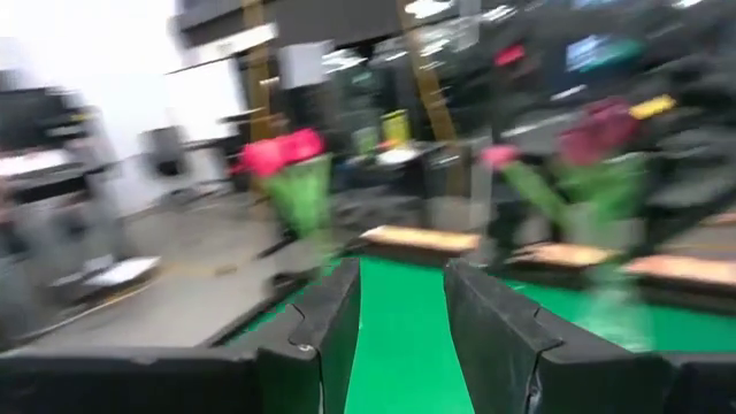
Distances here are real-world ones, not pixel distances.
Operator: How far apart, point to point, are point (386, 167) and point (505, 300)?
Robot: Roughly 2193 millimeters in a straight line.
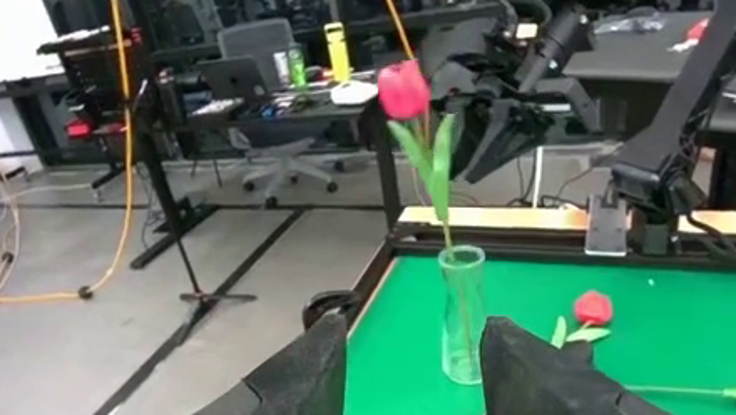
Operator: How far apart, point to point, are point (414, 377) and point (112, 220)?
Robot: Roughly 3316 millimeters in a straight line.
